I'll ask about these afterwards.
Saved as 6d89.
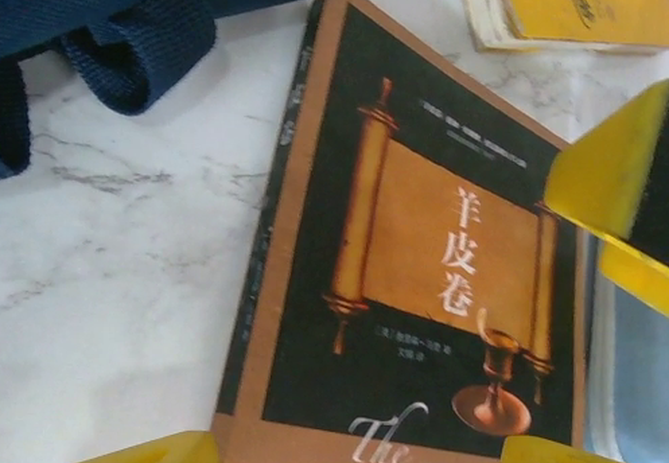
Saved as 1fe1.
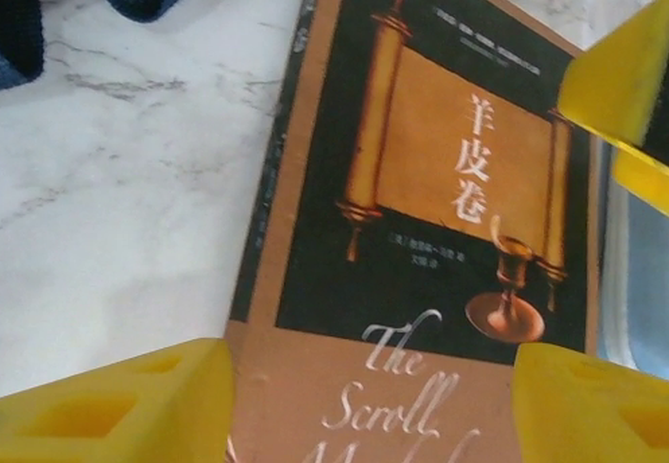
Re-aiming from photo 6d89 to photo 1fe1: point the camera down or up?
down
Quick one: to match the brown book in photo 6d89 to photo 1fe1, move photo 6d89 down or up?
up
